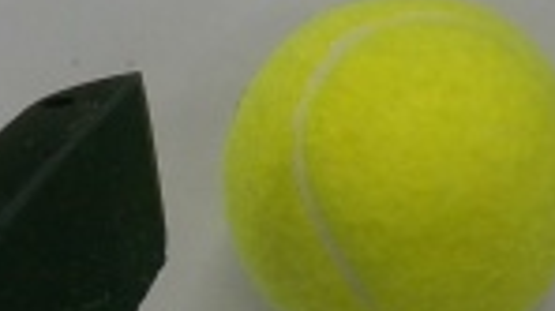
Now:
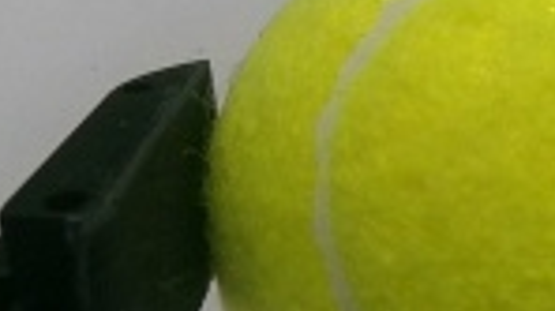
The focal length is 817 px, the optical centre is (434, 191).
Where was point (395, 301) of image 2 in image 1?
moved
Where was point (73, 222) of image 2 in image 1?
on the gripper
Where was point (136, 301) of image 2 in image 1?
on the gripper
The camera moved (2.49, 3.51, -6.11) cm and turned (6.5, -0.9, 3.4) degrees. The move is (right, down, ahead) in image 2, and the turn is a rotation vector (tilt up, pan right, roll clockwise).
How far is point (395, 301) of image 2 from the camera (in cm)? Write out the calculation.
Match in image 1: it moved, so can't triangulate
Depth: about 8.4 cm
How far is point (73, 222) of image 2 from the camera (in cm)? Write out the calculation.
Match in image 1: it moves with the camera, so can't triangulate
Depth: about 7.4 cm
